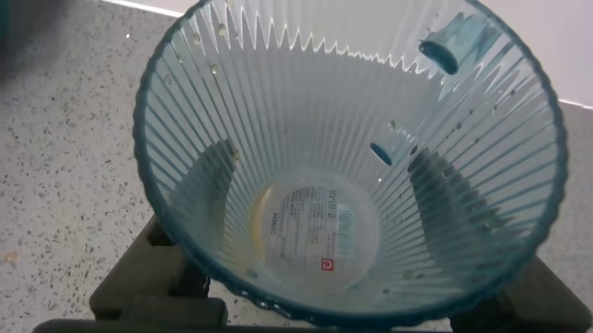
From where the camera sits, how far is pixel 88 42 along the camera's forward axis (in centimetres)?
28.0

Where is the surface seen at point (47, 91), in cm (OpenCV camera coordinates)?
(-20.8, -6.7, 25.1)

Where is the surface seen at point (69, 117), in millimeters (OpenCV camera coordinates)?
(-186, -44, 245)

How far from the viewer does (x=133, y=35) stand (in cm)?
29.5

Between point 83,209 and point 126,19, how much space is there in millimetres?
200

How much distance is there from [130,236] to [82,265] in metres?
0.034

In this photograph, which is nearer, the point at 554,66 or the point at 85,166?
the point at 85,166

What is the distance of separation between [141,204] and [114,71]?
13.4 cm

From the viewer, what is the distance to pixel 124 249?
214mm

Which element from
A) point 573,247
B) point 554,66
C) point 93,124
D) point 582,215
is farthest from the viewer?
point 554,66

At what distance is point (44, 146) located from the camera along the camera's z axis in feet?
0.758

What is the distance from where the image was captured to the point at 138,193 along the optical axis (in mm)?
232

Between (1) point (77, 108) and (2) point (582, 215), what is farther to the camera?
(2) point (582, 215)

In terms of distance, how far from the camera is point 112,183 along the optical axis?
0.757ft

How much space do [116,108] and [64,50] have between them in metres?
0.080

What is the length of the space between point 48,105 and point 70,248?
0.408ft

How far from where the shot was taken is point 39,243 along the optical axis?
0.667 feet

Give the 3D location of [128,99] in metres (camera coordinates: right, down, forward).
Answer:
(-0.147, -0.062, 0.264)

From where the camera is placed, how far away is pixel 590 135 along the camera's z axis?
0.392m

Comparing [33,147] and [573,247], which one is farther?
[573,247]

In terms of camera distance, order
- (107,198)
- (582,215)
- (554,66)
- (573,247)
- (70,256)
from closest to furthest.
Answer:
(70,256), (107,198), (573,247), (582,215), (554,66)

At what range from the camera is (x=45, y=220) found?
21.0 centimetres
